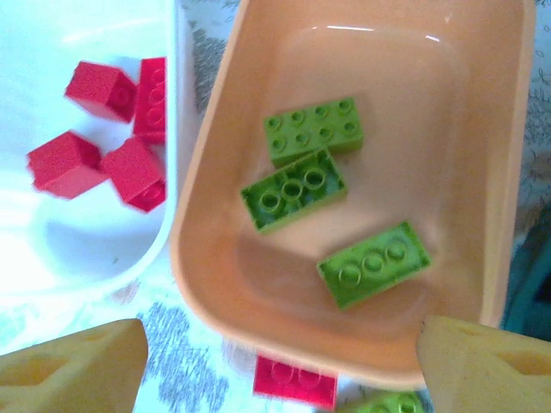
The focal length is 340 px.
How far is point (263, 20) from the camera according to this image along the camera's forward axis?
0.224 m

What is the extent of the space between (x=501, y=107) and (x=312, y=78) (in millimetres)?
128

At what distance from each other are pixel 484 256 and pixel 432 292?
53mm

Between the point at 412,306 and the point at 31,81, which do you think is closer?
the point at 412,306

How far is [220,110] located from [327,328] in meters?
0.145

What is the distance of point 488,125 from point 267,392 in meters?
0.200

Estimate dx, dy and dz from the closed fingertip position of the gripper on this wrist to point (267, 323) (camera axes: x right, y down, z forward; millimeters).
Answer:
(-7, 30, 93)

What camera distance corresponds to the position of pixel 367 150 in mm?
236

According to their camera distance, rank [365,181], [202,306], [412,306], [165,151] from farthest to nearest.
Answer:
[165,151] > [365,181] > [412,306] > [202,306]

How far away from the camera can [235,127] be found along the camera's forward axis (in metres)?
0.217

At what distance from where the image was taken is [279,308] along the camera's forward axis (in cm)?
21.6

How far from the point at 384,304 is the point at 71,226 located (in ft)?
0.779

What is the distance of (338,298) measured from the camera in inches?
7.98

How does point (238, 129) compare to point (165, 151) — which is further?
point (165, 151)

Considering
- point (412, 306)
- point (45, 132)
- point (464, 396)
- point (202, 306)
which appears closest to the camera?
point (464, 396)

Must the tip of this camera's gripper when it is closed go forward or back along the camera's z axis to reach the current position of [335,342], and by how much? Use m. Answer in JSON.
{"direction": "forward", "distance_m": 0.091}

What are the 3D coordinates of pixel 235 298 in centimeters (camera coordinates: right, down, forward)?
(-2.6, 5.7, 20.7)

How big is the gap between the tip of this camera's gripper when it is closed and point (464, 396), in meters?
0.045

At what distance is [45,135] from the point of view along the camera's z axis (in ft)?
0.921

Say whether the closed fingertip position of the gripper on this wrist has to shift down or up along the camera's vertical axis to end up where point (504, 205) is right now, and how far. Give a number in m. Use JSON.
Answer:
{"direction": "up", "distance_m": 0.036}

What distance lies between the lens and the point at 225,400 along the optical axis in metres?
0.217

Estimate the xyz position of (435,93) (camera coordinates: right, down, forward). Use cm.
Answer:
(11.1, -8.0, 23.6)

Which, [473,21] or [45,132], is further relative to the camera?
[45,132]

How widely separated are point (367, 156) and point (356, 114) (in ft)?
0.101

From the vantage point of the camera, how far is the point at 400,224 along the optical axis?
0.680 feet

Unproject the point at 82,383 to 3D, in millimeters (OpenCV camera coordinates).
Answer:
(-38, 35, 65)

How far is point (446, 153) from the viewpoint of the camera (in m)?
0.225
